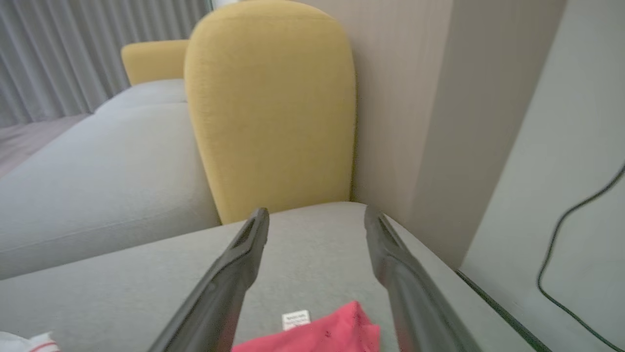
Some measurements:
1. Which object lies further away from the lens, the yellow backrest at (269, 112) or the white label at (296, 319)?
The yellow backrest
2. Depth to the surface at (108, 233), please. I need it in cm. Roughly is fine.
44 centimetres
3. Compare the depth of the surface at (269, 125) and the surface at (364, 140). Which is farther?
The surface at (364, 140)
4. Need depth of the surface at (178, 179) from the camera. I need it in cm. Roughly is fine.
56 centimetres
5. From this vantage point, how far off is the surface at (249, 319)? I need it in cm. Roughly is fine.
24 centimetres
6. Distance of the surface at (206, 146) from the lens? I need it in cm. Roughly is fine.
42 centimetres
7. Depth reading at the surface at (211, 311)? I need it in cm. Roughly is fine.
6 centimetres
